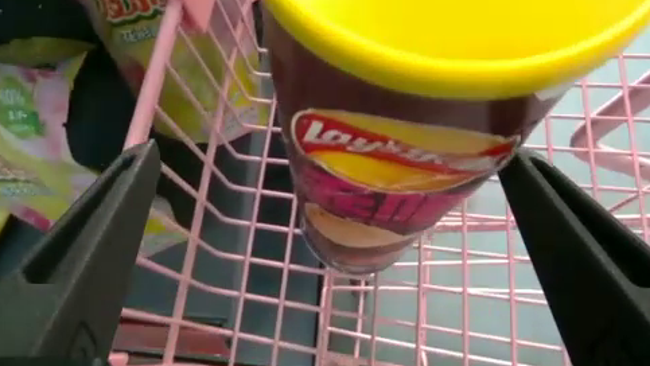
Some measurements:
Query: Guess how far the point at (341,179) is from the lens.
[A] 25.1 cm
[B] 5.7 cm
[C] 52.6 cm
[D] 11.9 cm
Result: D
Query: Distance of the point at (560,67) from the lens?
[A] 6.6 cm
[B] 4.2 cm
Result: A
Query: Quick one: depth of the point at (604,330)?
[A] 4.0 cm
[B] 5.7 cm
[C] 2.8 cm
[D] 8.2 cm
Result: D
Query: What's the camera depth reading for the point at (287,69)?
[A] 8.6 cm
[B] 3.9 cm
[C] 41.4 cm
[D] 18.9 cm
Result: A
